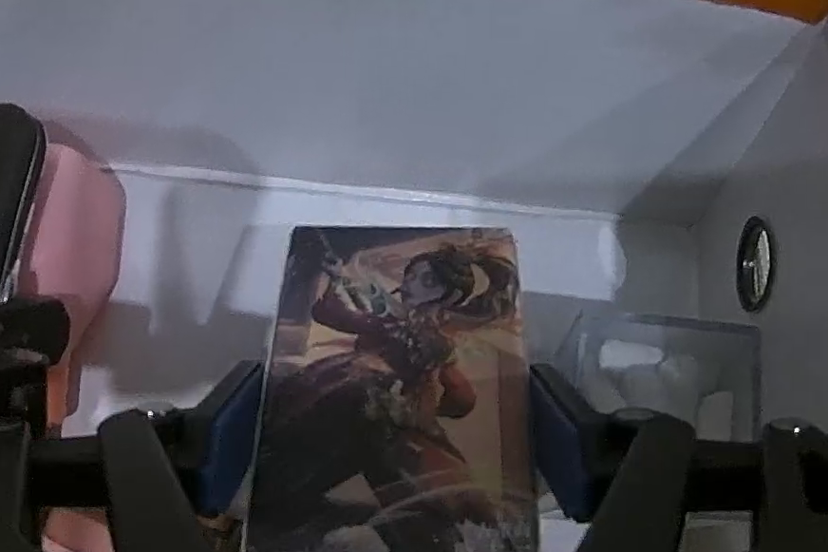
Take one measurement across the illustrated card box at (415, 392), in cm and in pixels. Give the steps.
Physical size ≈ 4.5 cm
Endpoints: (267, 387), (526, 396)
Apparent size = sqrt((526 - 267)^2 + (396 - 387)^2) = 259 px
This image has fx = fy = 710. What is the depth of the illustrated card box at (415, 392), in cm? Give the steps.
Depth = focal length * physical size / apparent size = 710 * 4.5 / 259 = 12.3 cm
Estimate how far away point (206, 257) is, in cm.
21.7
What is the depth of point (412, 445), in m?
0.115
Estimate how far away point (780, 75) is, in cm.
15.6
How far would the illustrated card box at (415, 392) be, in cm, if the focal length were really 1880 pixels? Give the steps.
Depth = focal length * physical size / apparent size = 1880 * 4.5 / 259 = 32.7 cm
